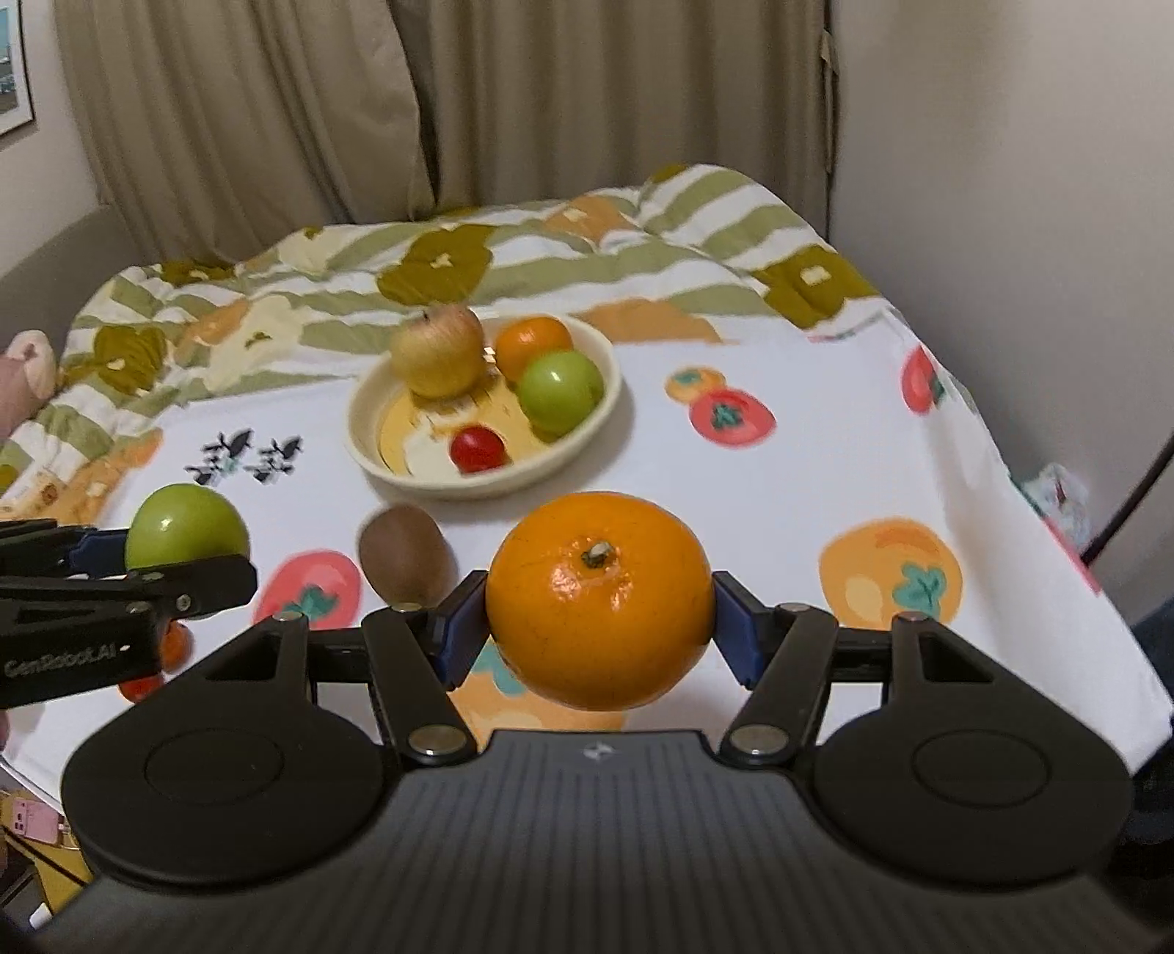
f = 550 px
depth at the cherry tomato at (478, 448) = 0.329 m
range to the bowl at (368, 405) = 0.385 m
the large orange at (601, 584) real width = 0.051 m
